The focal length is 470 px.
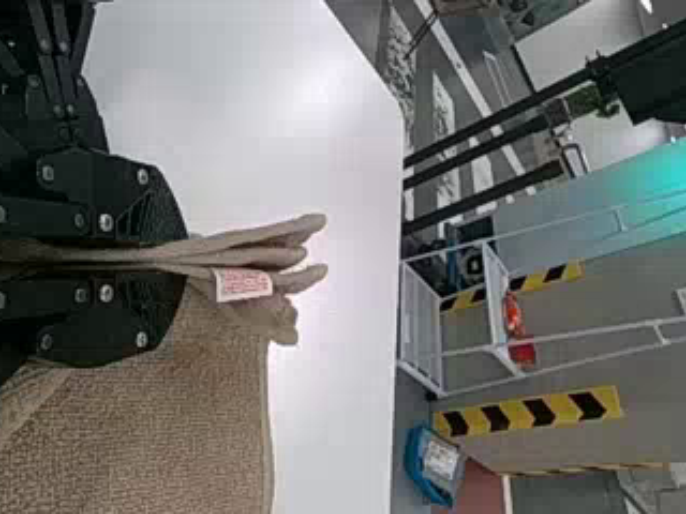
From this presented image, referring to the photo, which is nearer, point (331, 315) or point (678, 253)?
point (331, 315)

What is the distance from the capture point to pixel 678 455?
205.9 cm

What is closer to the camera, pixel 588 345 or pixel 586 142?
pixel 588 345

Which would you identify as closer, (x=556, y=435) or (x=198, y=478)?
(x=198, y=478)

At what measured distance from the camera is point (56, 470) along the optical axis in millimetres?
206

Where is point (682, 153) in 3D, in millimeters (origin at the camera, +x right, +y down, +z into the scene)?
(1616, -495, 2189)

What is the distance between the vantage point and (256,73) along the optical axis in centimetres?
46.1

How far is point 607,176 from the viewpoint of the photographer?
7.754 ft

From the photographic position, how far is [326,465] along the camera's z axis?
358mm

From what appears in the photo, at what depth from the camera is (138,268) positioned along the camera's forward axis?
0.594ft

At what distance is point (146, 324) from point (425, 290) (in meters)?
2.294

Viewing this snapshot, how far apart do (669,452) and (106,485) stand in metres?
2.512

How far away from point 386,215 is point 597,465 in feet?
7.645

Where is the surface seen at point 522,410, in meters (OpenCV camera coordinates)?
(0.757, 0.649, 1.962)

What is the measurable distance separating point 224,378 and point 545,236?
235.5 cm

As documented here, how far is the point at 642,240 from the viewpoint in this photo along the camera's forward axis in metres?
2.043

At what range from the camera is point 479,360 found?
7.085 ft
